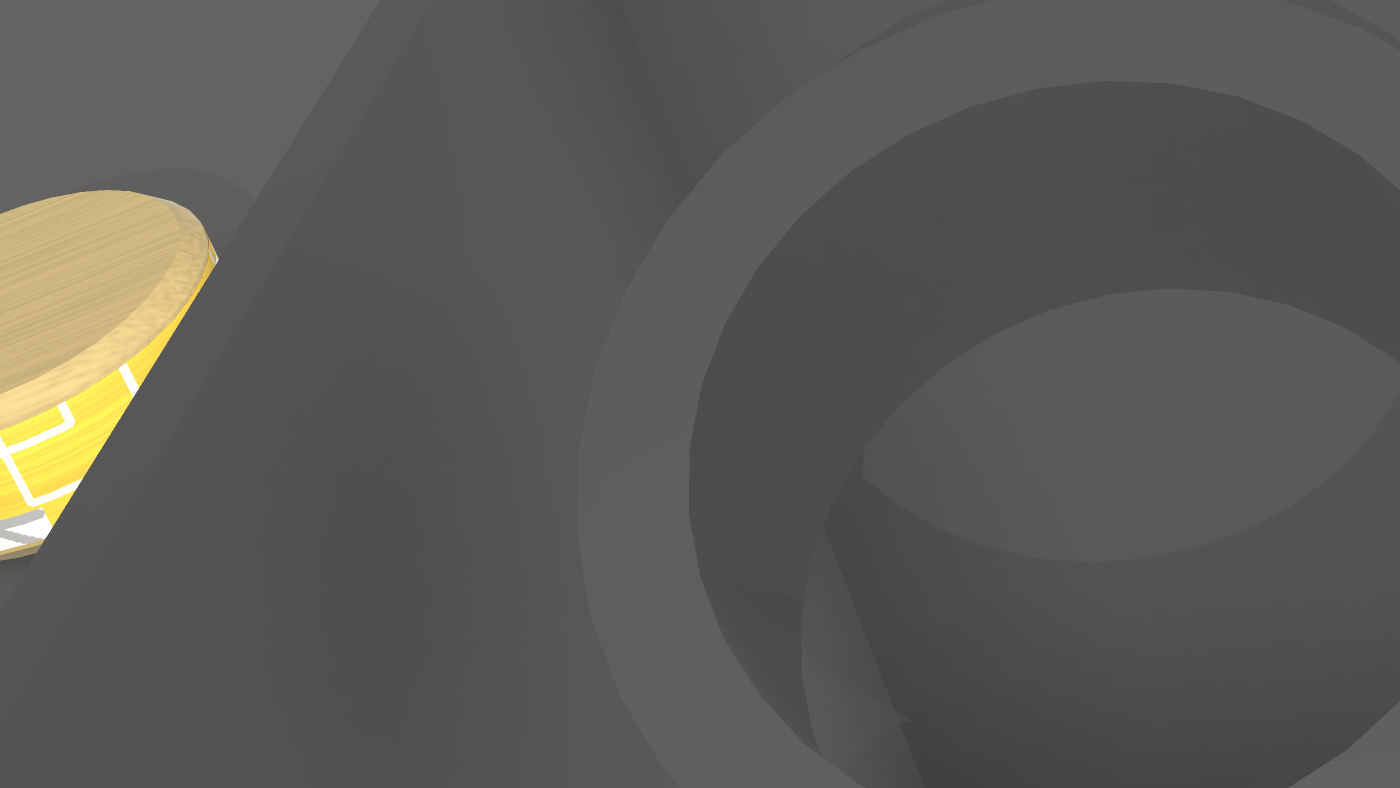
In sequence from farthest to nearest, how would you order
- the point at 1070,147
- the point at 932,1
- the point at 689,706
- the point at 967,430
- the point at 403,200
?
1. the point at 967,430
2. the point at 932,1
3. the point at 403,200
4. the point at 1070,147
5. the point at 689,706

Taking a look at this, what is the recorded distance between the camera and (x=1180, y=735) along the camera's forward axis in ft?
1.637

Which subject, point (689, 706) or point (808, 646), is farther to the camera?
point (808, 646)

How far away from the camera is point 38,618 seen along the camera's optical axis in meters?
0.315

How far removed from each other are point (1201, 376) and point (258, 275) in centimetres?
15.3

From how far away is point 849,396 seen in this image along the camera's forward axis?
14.62 inches

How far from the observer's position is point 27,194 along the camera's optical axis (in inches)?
31.85

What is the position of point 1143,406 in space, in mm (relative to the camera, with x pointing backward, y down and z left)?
(-466, 2, -59)

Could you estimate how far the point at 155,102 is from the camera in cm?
82.8

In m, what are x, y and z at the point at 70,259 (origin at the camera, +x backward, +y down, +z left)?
(-0.691, -0.027, 0.124)

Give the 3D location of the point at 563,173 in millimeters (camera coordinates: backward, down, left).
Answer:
(-425, -27, 17)

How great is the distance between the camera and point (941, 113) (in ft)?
1.118

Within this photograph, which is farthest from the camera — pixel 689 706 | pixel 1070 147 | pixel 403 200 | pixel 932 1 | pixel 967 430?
pixel 967 430

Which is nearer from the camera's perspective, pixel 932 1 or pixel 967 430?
pixel 932 1

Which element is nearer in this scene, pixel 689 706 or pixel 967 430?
pixel 689 706

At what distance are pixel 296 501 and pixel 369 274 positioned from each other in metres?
0.032

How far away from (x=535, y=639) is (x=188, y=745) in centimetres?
7.8

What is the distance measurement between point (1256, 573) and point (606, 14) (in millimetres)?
119

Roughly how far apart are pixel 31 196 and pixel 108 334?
15.8 centimetres

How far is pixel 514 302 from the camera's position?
1.339 ft

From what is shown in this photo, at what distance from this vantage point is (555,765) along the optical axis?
1.323 ft

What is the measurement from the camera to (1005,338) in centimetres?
46.5
